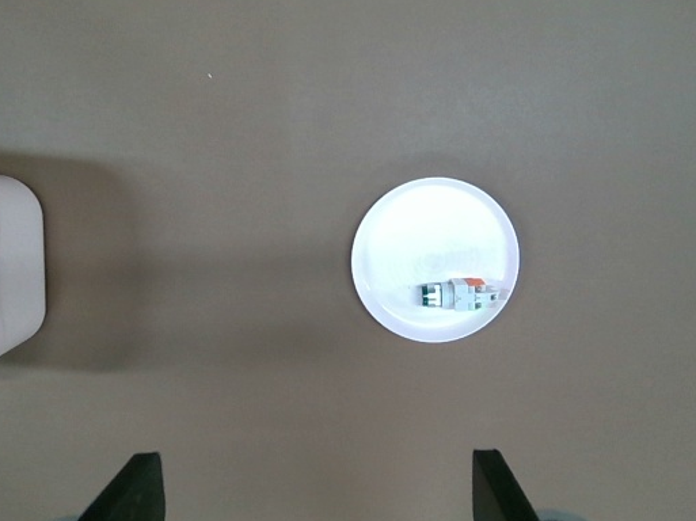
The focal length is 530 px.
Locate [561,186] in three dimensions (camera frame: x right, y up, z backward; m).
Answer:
(0.234, 0.081, -0.573)

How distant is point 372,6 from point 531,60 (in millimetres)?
177

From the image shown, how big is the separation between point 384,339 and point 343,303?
64 millimetres

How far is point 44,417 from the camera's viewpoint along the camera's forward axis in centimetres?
65.1

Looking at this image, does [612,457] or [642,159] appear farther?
[612,457]

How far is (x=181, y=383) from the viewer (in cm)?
63.4

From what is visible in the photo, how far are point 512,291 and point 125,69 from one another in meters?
0.491

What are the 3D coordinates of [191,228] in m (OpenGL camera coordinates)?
(-0.179, 0.036, -0.604)

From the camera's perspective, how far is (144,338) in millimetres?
627

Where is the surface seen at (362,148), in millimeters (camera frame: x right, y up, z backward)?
(16, 123, -579)

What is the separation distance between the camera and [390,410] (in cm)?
62.4

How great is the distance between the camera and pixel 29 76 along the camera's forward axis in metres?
0.587

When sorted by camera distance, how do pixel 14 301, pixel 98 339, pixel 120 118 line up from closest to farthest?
1. pixel 14 301
2. pixel 120 118
3. pixel 98 339

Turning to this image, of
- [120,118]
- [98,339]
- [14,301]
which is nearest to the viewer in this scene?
[14,301]

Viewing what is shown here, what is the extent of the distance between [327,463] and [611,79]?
543mm

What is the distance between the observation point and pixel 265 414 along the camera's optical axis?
0.634 meters

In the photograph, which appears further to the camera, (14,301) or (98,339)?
(98,339)

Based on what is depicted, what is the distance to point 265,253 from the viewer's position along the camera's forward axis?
603mm

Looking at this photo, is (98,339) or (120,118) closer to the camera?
(120,118)

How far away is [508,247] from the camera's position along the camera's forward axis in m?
0.577

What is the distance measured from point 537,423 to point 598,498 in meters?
0.125

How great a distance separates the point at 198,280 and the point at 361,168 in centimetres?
22.8

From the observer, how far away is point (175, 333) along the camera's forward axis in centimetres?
62.4
